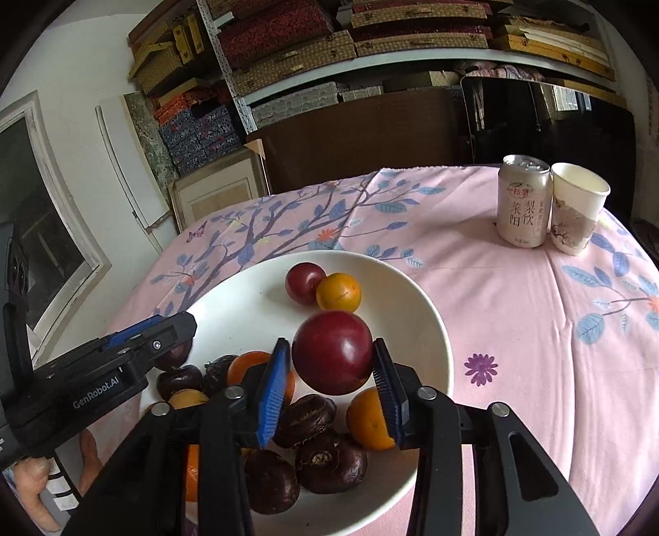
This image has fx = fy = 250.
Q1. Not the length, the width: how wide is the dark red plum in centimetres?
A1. Maybe 3.6 centimeters.

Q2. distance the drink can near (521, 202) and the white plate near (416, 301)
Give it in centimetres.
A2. They're about 15.5 centimeters apart.

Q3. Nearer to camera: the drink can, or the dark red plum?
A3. The dark red plum is in front.

